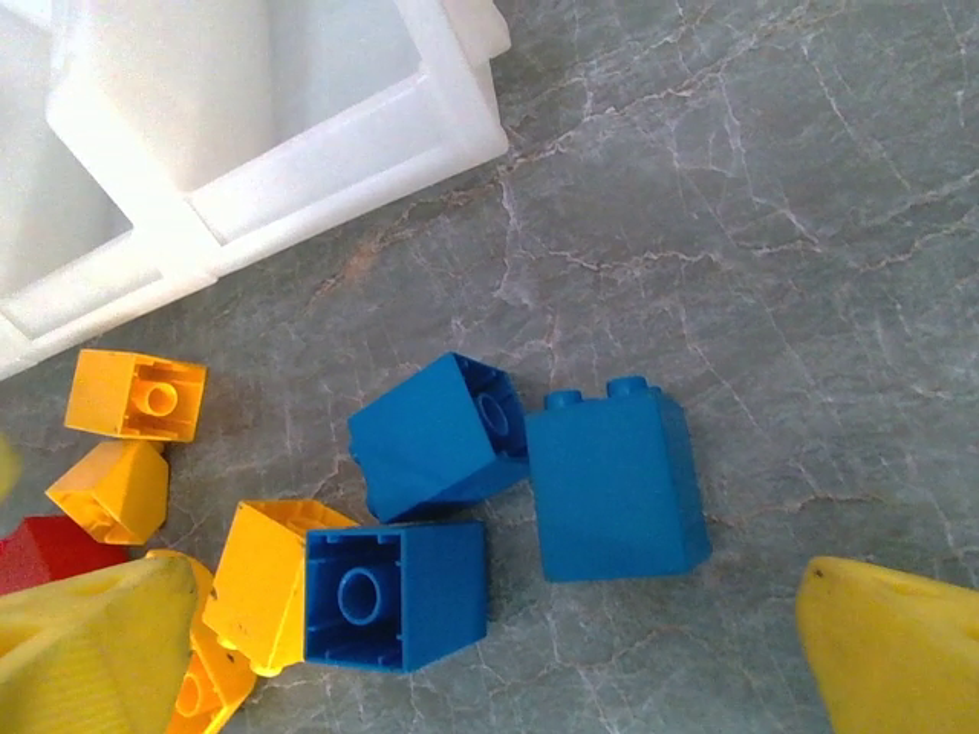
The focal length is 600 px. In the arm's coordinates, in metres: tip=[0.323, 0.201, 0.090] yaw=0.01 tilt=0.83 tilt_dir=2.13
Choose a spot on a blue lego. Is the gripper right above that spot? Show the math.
Blue lego: at (395, 595)
Going straight down, the gripper lands at: (592, 564)
Gap right in the image: about -0.049 m
Gap up in the image: about -0.010 m
Image right, in the arm's axes = (cos(yaw), sin(yaw)) = (cos(0.01), sin(0.01)) = (1.000, 0.010)
Image up, in the arm's axes = (-sin(yaw), cos(yaw)) = (-0.010, 1.000)
Move = gap right * image right + gap up * image up = -0.049 * (1.000, 0.010) + (-0.010) * (-0.010, 1.000) = (-0.049, -0.010) m
Target = tip + move = (0.323, 0.201) + (-0.049, -0.010) = (0.274, 0.191) m
Length of the move = sqrt((-0.049)^2 + (-0.010)^2) = 0.050 m
Lined up (within 0.02 m)? 0.050 >= 0.02, so no
